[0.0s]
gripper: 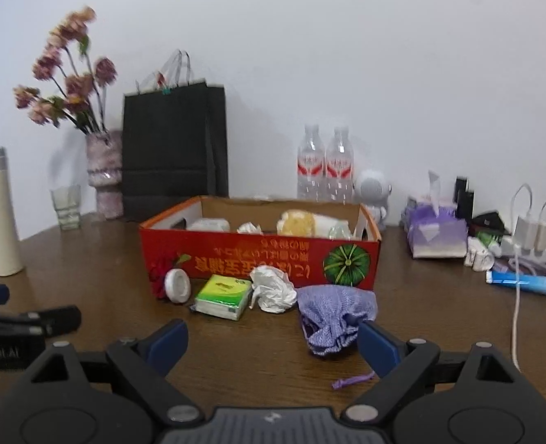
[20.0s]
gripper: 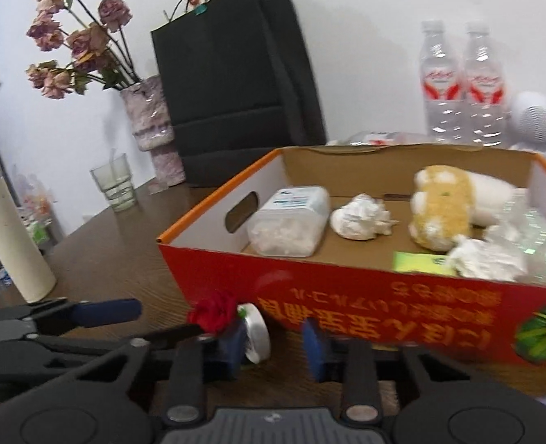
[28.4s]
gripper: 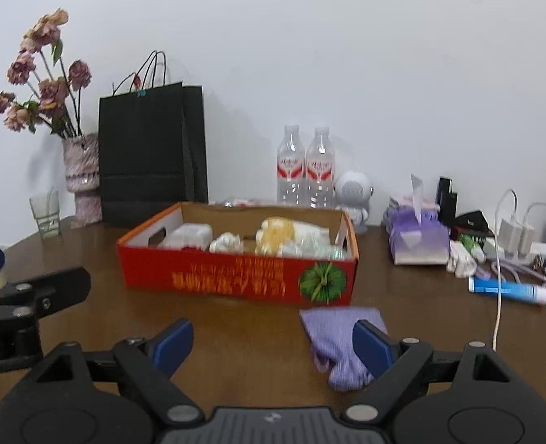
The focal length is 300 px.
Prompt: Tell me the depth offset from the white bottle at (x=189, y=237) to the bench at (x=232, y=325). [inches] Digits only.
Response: -6.1

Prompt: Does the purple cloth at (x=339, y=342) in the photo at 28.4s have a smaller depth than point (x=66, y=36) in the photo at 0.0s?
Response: yes

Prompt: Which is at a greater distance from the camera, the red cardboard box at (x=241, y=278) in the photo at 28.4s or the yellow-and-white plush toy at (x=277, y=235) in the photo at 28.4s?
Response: yellow-and-white plush toy

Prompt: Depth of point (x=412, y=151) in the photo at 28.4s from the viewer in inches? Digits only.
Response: 25.4

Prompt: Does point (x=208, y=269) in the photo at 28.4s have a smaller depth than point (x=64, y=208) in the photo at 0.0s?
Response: yes

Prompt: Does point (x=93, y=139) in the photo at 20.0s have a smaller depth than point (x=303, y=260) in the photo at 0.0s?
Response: no

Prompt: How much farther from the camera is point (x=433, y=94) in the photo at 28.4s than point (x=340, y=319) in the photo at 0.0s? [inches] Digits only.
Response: 13.8

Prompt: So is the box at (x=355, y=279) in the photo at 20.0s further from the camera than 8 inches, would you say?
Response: no

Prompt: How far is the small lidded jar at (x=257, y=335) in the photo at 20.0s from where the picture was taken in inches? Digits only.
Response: 6.8

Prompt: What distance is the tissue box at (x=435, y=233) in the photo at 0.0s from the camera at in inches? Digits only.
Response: 18.0

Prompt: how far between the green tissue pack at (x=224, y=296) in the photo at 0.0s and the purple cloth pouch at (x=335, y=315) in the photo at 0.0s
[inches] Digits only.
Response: 5.0

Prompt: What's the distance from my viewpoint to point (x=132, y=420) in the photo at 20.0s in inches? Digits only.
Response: 1.8

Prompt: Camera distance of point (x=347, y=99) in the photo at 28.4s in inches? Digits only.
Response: 25.1

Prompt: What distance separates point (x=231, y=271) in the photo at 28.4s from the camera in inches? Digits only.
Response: 14.7

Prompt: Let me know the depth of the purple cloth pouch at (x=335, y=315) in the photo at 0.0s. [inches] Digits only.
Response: 9.9

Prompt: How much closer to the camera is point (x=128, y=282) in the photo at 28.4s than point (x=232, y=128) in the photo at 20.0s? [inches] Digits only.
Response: 2.6

